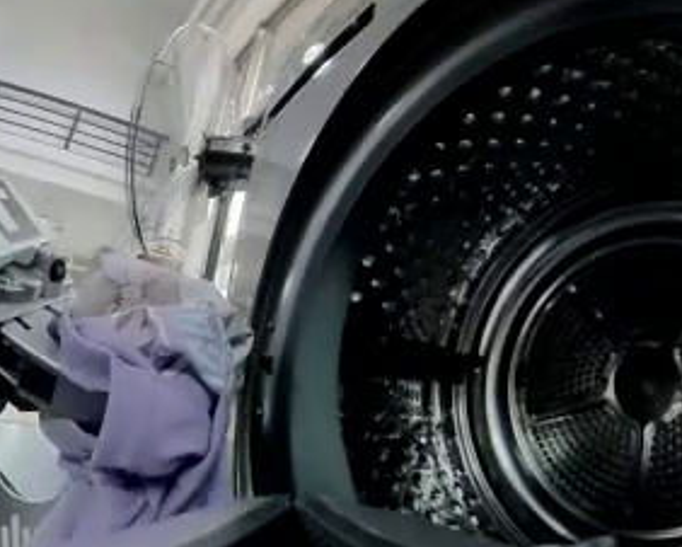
Operator: From where this photo was taken, how far away is the spot at pixel [542, 383] in centimeters? Digits only.
Robot: 54.2
Operator: Depth order question: does the spot at pixel [547, 221] come after the spot at pixel [272, 424] going away from the camera? True or false?
Robot: True.
Operator: What's the camera depth reading for the spot at pixel [141, 1] in centimeters? Digits only.
Robot: 369.5
Operator: Which is the closer of the two, the spot at pixel [313, 243] or the spot at pixel [448, 73]?
Robot: spot at pixel [448, 73]
